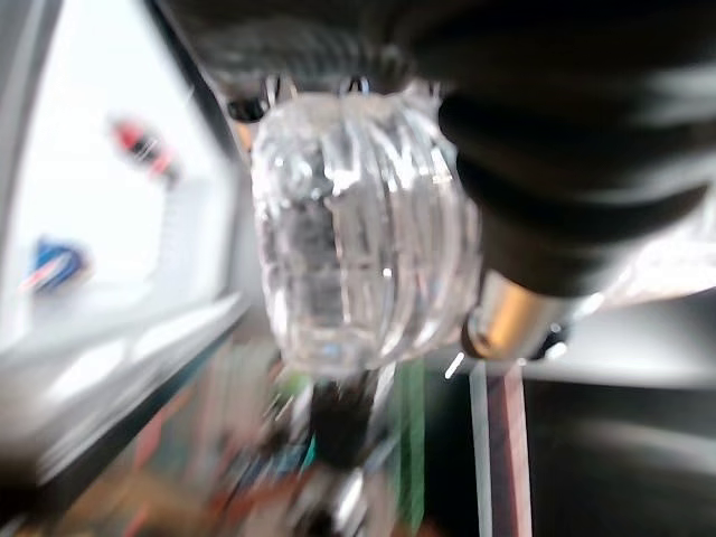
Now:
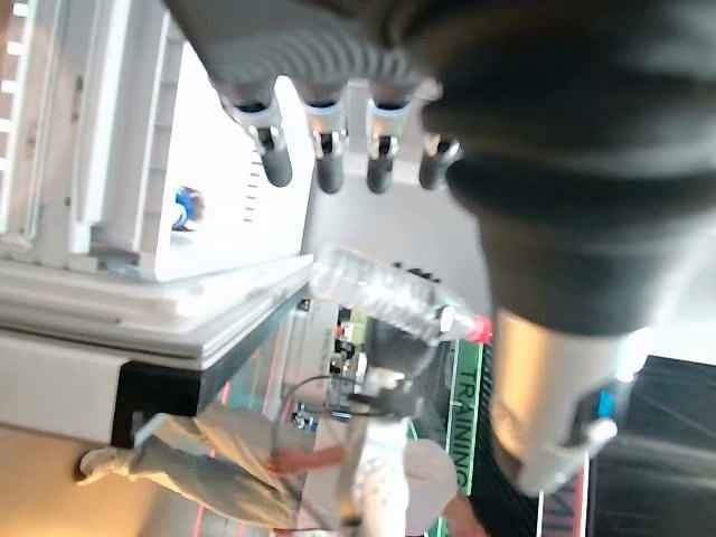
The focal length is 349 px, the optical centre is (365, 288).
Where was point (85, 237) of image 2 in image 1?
out of view
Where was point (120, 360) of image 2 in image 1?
out of view
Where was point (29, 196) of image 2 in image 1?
out of view
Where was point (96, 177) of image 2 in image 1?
out of view
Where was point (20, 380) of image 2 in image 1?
out of view
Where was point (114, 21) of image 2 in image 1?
out of view
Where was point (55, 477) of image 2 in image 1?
out of view
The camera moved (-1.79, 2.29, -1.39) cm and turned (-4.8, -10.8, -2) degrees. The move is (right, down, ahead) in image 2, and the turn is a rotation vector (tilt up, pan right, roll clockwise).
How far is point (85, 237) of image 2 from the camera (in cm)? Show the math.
In image 1: out of view, so can't triangulate
Depth by eye ≈ 25.4 cm
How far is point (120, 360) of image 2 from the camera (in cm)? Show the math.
In image 1: out of view, so can't triangulate
Depth by eye ≈ 17.6 cm
